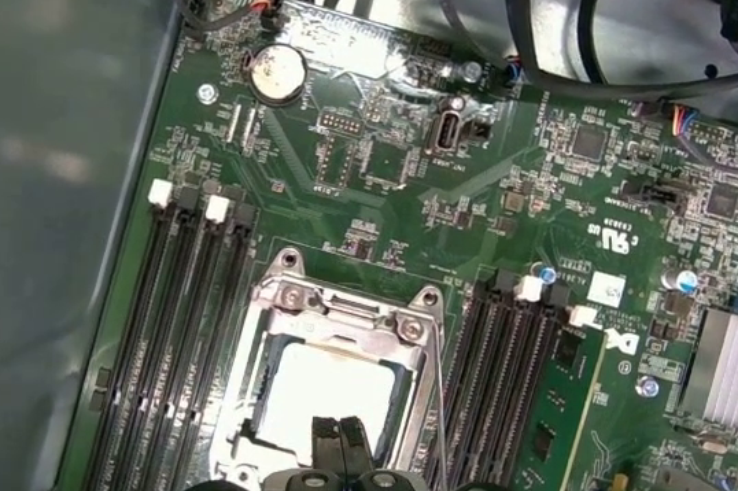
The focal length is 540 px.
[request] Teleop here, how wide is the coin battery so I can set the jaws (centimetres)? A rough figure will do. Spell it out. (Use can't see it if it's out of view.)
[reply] two centimetres
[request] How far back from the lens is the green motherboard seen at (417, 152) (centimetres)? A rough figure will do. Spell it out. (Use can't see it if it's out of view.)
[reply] twenty-one centimetres
